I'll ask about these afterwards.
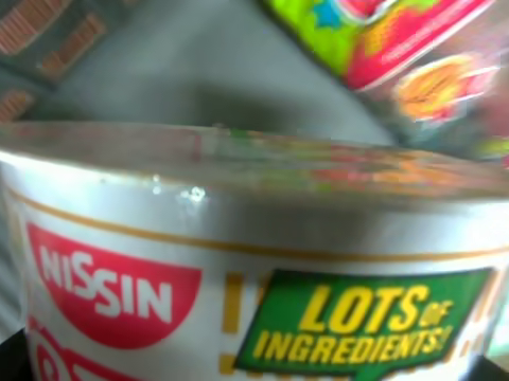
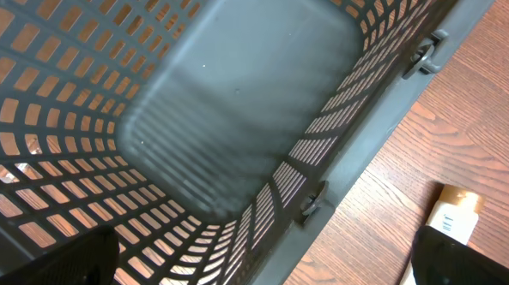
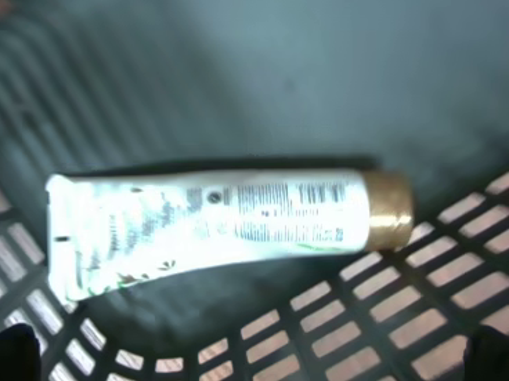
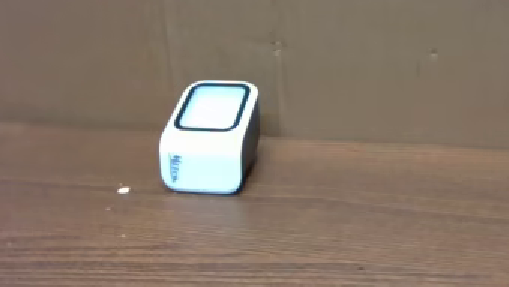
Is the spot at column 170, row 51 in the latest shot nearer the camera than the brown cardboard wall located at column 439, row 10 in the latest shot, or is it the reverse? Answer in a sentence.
Of the spot at column 170, row 51 in the latest shot and the brown cardboard wall located at column 439, row 10 in the latest shot, the one in front from the camera's view is the brown cardboard wall located at column 439, row 10 in the latest shot.

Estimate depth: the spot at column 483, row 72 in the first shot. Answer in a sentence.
From where the picture was taken, the spot at column 483, row 72 in the first shot is about 112 mm away.

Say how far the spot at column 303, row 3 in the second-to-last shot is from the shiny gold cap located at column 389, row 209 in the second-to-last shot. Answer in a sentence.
The spot at column 303, row 3 in the second-to-last shot and the shiny gold cap located at column 389, row 209 in the second-to-last shot sit about 136 mm from each other.

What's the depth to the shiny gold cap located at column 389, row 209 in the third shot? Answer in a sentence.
The shiny gold cap located at column 389, row 209 in the third shot appears at a camera distance of 252 mm.

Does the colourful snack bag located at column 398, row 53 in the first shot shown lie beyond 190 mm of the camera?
no

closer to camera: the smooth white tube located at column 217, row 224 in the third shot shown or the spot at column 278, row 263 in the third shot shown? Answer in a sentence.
Of the smooth white tube located at column 217, row 224 in the third shot shown and the spot at column 278, row 263 in the third shot shown, the shallower in depth is the smooth white tube located at column 217, row 224 in the third shot shown.

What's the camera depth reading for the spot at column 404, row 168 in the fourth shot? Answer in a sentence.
The spot at column 404, row 168 in the fourth shot lies at roughly 550 mm from the camera.

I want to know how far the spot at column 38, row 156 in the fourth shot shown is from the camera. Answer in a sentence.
Looking through the camera, the spot at column 38, row 156 in the fourth shot shown is about 656 mm away.

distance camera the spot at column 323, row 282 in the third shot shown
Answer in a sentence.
The distance from the camera to the spot at column 323, row 282 in the third shot shown is 287 mm.

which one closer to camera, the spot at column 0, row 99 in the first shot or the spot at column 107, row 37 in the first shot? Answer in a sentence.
Out of the spot at column 0, row 99 in the first shot and the spot at column 107, row 37 in the first shot, closest to the camera is the spot at column 0, row 99 in the first shot.

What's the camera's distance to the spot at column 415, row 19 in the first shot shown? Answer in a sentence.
Looking through the camera, the spot at column 415, row 19 in the first shot shown is about 106 mm away.

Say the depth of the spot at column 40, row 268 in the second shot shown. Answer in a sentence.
The spot at column 40, row 268 in the second shot shown is at a depth of 66 mm.

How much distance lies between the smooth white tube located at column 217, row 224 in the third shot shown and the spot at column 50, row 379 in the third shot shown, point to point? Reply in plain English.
Straight-line distance, the smooth white tube located at column 217, row 224 in the third shot shown to the spot at column 50, row 379 in the third shot shown: 111 mm.

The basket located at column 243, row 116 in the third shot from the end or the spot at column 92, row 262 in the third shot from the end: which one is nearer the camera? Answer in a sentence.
Out of the basket located at column 243, row 116 in the third shot from the end and the spot at column 92, row 262 in the third shot from the end, closest to the camera is the spot at column 92, row 262 in the third shot from the end.

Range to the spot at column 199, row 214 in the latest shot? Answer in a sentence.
The camera depth at the spot at column 199, row 214 in the latest shot is 495 mm.

